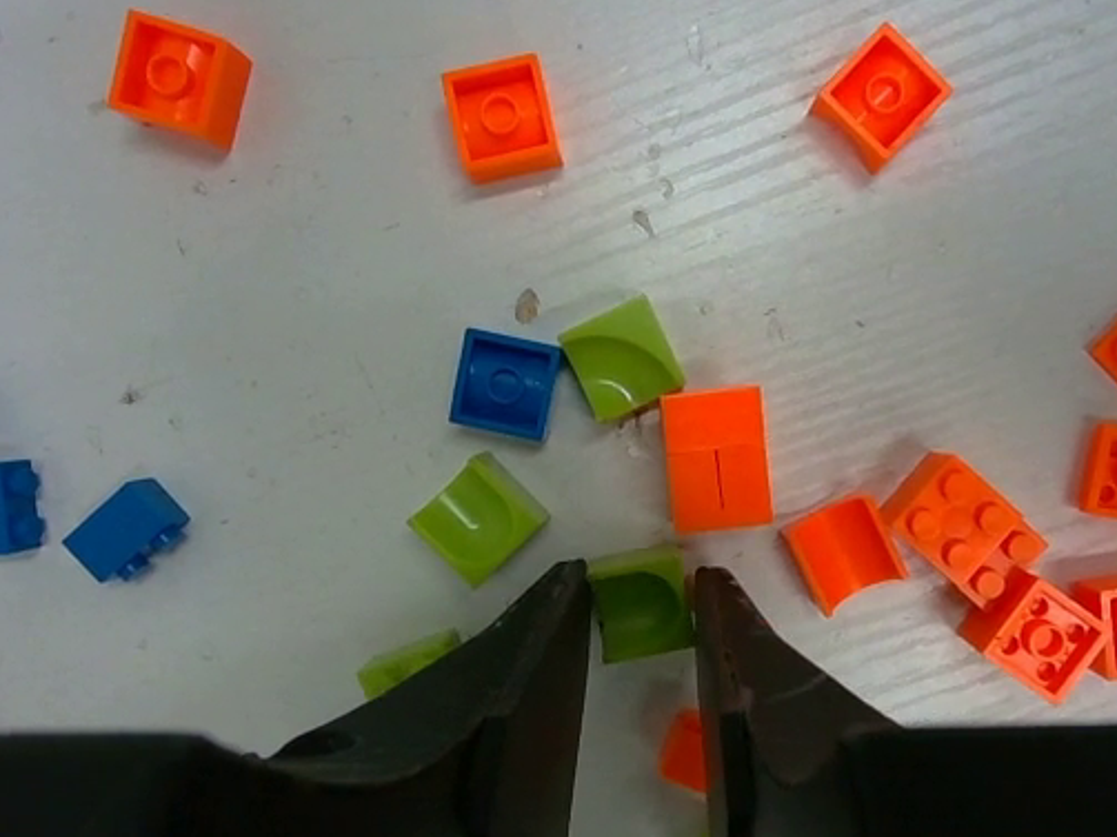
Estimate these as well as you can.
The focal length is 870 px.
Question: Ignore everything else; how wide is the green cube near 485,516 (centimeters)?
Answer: 1.7 cm.

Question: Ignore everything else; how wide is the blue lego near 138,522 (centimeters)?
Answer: 1.1 cm.

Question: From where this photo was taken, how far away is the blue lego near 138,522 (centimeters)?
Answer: 14.4 cm.

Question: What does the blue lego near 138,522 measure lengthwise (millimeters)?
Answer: 17 mm.

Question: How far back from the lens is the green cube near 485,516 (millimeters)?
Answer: 142 mm.

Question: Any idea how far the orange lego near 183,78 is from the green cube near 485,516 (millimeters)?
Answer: 84 mm.

